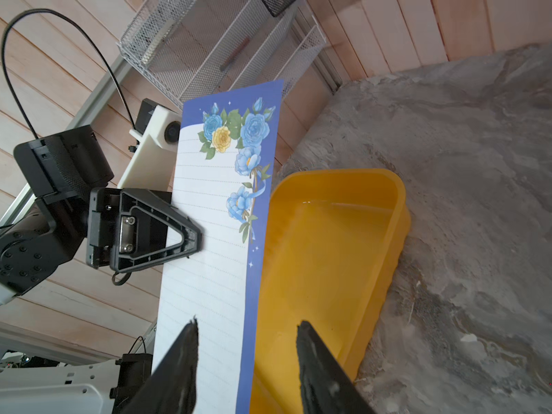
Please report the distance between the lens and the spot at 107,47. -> roughly 45.4 cm
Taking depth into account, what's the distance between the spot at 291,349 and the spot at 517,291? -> roughly 25.6 cm
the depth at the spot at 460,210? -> roughly 30.9 cm
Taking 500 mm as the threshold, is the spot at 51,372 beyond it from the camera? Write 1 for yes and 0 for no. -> 0
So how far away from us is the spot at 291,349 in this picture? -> roughly 34.7 cm
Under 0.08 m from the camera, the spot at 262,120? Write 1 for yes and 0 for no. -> 0
